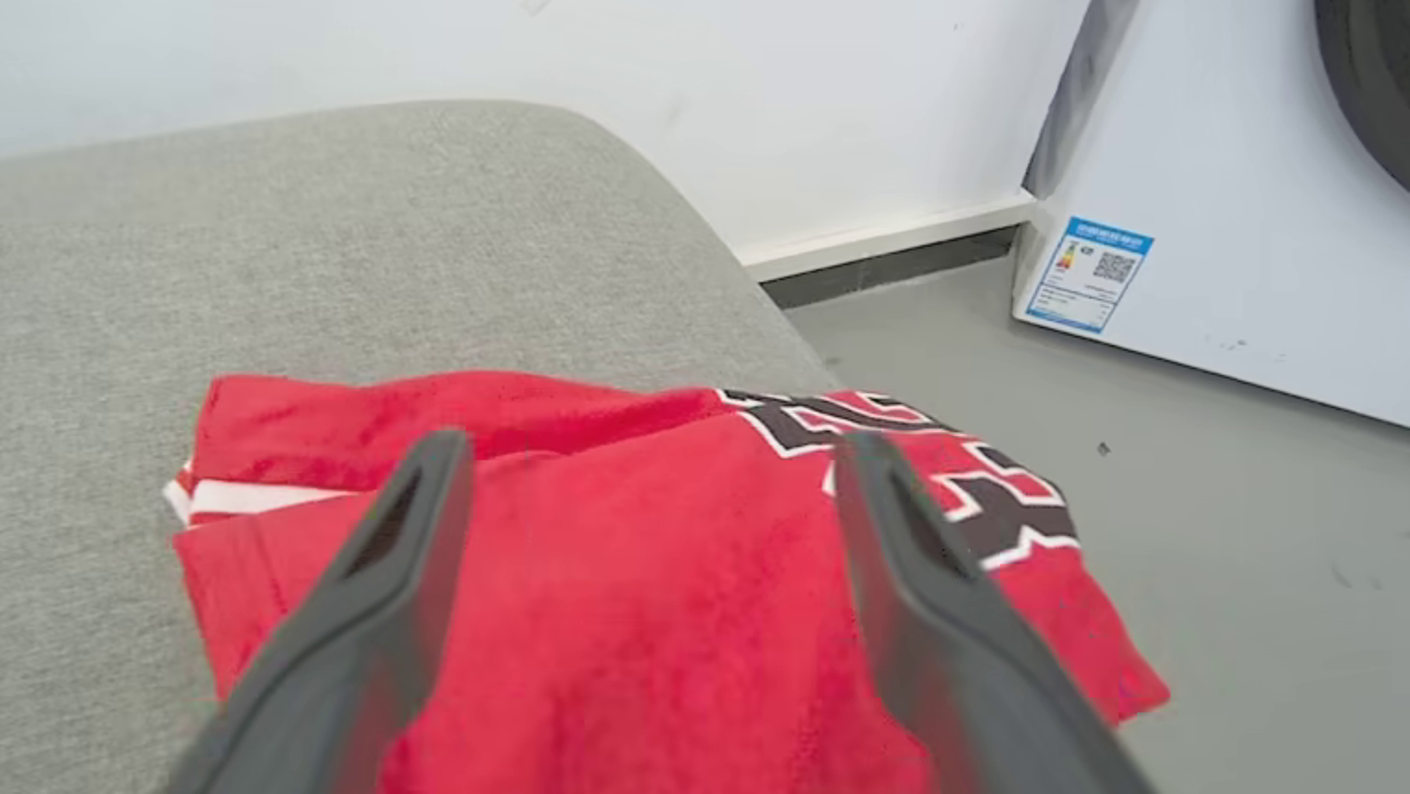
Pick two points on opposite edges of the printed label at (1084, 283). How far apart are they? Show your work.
Actual span ≈ 10.4 cm
Opposite edges: (1064, 325), (1112, 229)
Span in the image = √((1112 − 1064)² + (325 − 229)²) = 107 px
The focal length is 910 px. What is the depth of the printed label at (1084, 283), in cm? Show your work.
Distance from the camera = focal length × actual span ÷ span in the image = 910 × 10.4 ÷ 107 = 88.4 cm
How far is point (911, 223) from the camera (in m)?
0.893
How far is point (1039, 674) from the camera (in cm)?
7.2
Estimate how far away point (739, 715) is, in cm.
17.3
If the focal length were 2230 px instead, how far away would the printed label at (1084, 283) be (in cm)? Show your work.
Distance from the camera = focal length × actual span ÷ span in the image = 2230 × 10.4 ÷ 107 = 216.7 cm
